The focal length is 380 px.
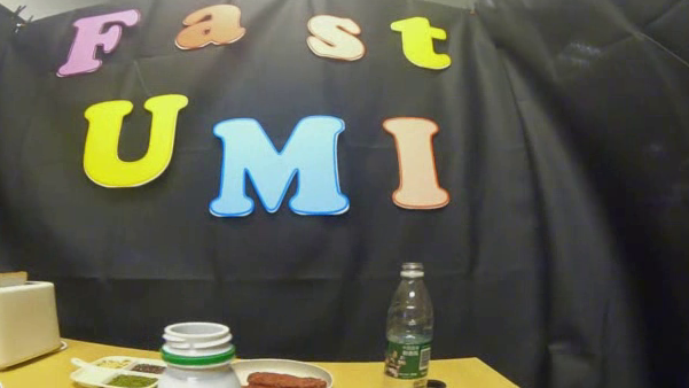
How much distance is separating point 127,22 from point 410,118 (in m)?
0.895

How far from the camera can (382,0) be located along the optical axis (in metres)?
1.038

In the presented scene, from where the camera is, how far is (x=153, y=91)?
862 mm

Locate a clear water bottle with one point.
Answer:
[408, 335]

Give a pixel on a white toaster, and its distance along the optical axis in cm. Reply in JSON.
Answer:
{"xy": [7, 323], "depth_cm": 40.3}

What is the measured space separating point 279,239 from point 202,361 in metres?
0.674

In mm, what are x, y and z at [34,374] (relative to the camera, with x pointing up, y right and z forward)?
(-301, -483, 372)

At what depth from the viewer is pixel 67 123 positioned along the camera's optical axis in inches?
31.91

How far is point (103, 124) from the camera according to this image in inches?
32.44

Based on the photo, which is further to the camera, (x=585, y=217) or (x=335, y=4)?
(x=335, y=4)

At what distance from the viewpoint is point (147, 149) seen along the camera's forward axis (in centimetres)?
82.3

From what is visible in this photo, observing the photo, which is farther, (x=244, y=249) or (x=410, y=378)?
(x=244, y=249)

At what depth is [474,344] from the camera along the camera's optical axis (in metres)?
0.816

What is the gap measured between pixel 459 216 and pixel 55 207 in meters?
1.011

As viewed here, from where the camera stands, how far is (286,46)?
93.7 cm

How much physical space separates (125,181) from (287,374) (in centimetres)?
63.8

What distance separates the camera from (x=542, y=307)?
2.670ft

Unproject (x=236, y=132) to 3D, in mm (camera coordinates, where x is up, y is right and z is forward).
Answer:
(174, -247, 859)

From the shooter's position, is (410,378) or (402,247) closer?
(410,378)
